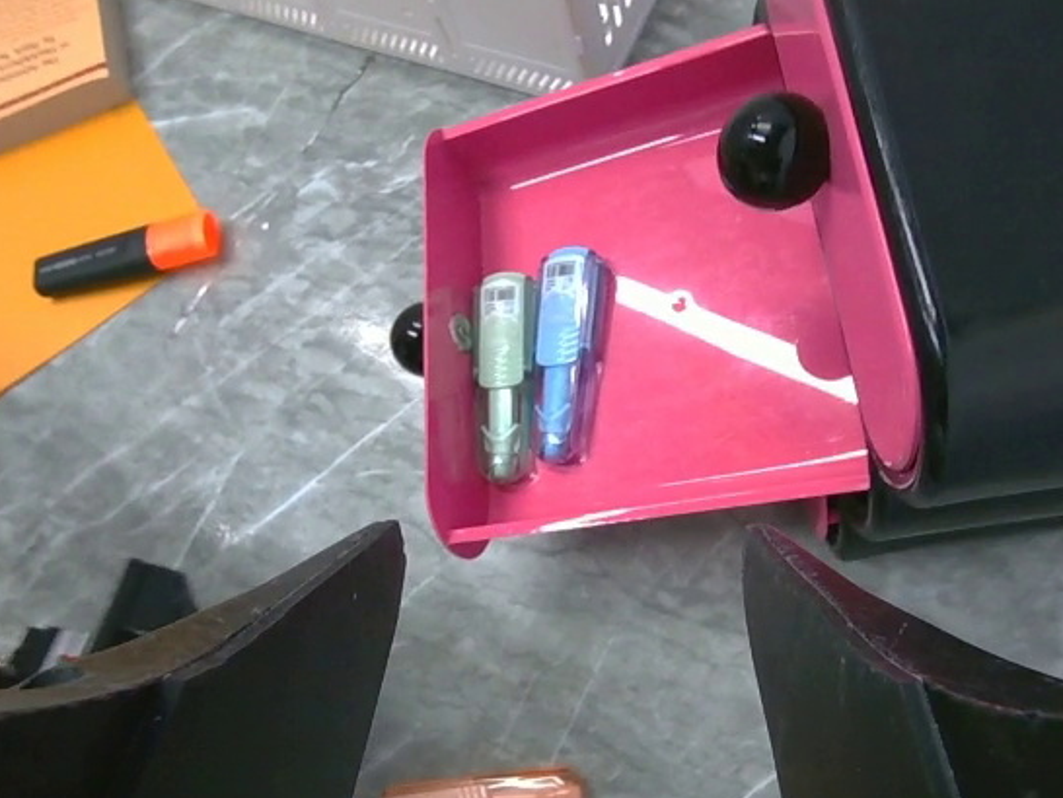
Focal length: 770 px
### To push the orange cap at (187, 238) off the nearer of the photo's left and right edges, which side of it do I poke, left or right?
right

### Would the left arm have the shorter reach to the orange cap at (187, 238), if arms stood at the photo's left and right edges?
yes

